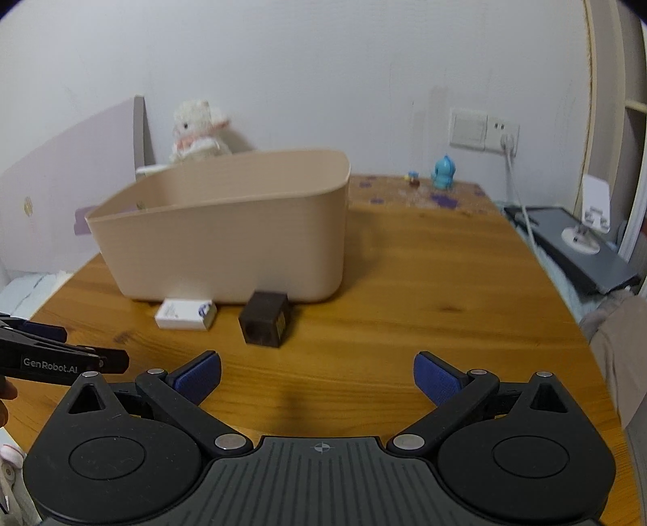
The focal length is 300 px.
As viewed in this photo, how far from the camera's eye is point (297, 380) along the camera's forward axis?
228mm

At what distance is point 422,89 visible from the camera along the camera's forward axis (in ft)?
1.746

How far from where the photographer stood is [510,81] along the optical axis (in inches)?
18.28

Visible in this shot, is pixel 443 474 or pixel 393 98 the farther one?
pixel 393 98

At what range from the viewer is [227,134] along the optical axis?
26.13 inches

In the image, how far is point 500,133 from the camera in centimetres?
54.1

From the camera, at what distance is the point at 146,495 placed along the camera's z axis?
36 mm

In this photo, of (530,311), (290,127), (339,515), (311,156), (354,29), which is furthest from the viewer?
(290,127)

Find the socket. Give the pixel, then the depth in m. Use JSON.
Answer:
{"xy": [497, 135], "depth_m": 0.545}

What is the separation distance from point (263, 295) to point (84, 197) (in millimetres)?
889

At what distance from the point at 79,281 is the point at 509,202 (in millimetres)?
925

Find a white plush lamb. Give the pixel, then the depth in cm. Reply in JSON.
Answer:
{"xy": [198, 131], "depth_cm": 56.7}

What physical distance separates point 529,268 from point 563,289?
0.539 feet

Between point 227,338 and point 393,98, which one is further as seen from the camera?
point 393,98

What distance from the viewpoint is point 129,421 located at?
0.185ft

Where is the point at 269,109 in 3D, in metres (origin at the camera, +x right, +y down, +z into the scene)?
(-0.119, -0.408, 0.616)

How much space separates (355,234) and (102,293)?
37.3cm

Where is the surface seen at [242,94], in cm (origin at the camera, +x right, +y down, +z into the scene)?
(-18.7, -45.0, 59.9)

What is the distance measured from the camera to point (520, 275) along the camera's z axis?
0.320 meters
